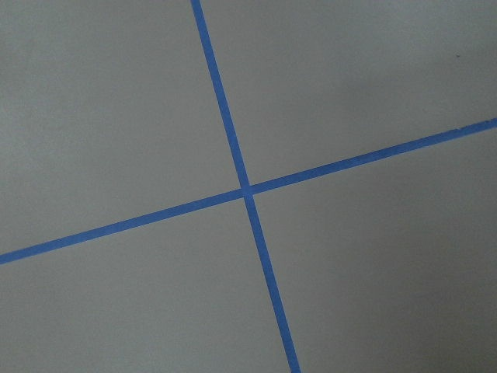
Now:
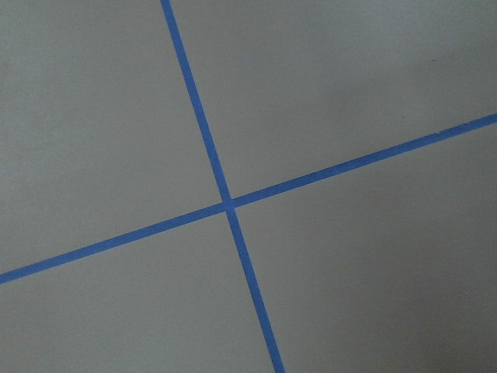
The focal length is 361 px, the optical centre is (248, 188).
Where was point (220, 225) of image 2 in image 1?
[237, 211]
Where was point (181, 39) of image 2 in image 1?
[206, 24]
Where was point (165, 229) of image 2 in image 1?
[184, 212]
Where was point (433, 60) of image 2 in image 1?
[458, 55]
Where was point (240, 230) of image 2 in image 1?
[257, 217]
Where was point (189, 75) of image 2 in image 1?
[212, 61]
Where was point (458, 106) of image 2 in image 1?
[480, 103]
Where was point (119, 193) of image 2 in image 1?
[140, 174]
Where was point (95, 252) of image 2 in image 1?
[113, 232]
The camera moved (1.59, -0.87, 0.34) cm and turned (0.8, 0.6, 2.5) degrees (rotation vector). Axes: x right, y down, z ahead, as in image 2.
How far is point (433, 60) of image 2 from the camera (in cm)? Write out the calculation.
In image 1: (458, 55)
Lens distortion: small
With the camera's turn undone = (458, 55) rotated by (-0.8, -0.6, -2.5) degrees = (446, 53)
Disparity in x = 446 − 433 = 13 px
Pixels from centre = 446 − 248 = 198 px
Depth = (focal length × move right − pixels from centre × move ahead) ÷ disparity = (361 × 1.59 − 198 × 0.34) ÷ 13 = (573.99 − 67.32) ÷ 13 = 506.67 ÷ 13 = 39.0 cm
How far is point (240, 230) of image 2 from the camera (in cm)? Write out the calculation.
In image 1: (257, 217)
Lens distortion: small
With the camera's turn undone = (257, 217) rotated by (-0.8, -0.6, -2.5) degrees = (255, 222)
Disparity in x = 255 − 240 = 15 px
Pixels from centre = 255 − 248 = 7 px
Depth = (focal length × move right − pixels from centre × move ahead) ÷ disparity = (361 × 1.59 − 7 × 0.34) ÷ 15 = (573.99 − 2.38) ÷ 15 = 571.61 ÷ 15 = 38.1 cm
